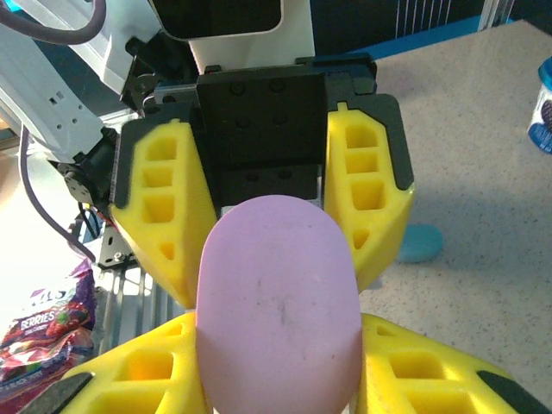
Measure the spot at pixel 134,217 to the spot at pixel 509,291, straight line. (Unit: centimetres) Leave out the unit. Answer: 38.9
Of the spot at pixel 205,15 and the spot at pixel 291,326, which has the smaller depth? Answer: spot at pixel 291,326
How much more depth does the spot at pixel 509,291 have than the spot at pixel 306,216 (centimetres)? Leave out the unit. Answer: 26.0
